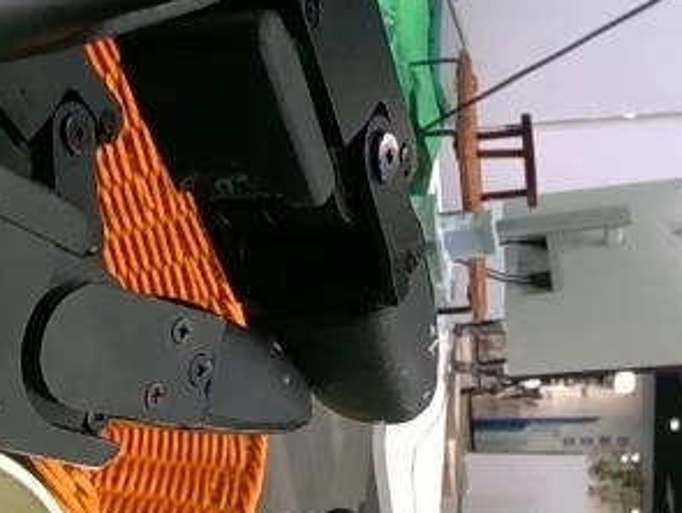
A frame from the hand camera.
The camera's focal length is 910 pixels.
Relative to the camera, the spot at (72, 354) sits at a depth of 103 millimetres.
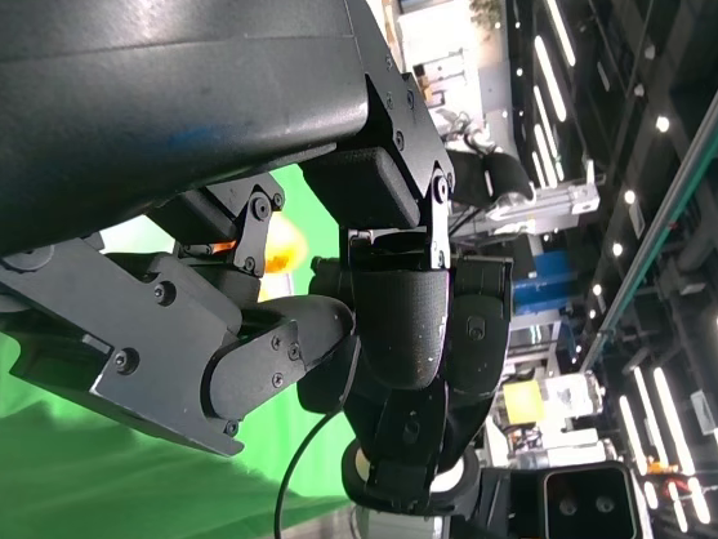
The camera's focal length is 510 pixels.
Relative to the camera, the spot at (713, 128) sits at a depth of 3595 millimetres.
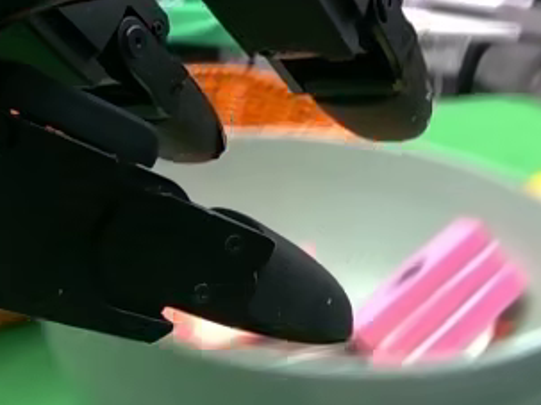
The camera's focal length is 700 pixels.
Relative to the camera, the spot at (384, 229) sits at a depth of 341 millimetres.
